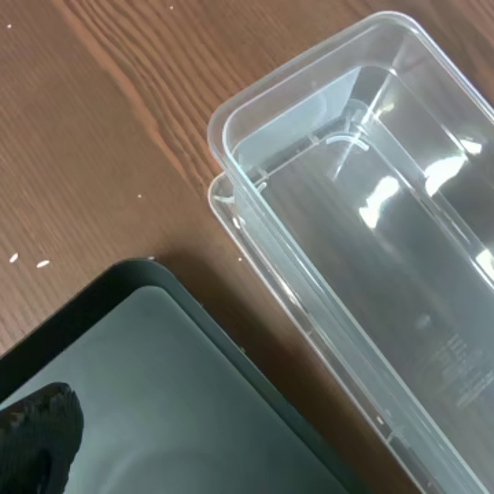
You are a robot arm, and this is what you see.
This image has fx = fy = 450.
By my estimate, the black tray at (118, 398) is 0.27 metres from the camera.
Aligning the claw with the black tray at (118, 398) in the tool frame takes 0.10 metres left and 0.13 metres down.
